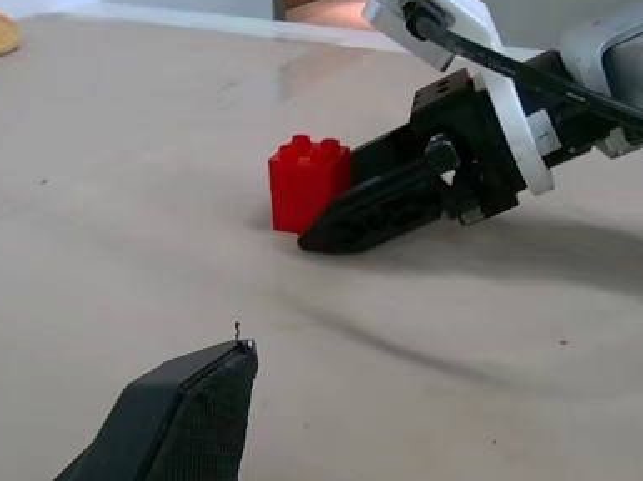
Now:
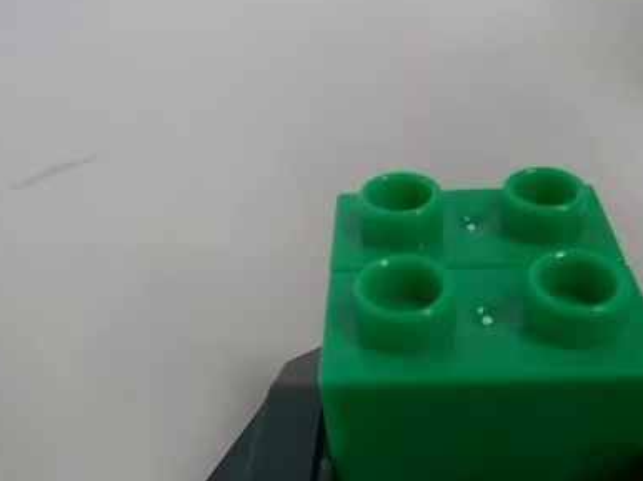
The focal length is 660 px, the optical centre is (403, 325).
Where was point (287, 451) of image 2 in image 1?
on the gripper
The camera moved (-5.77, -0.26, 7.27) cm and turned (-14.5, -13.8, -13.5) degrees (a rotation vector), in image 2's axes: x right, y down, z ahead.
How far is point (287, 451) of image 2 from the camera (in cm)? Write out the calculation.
In image 1: it moves with the camera, so can't triangulate
Depth by eye ≈ 6.6 cm
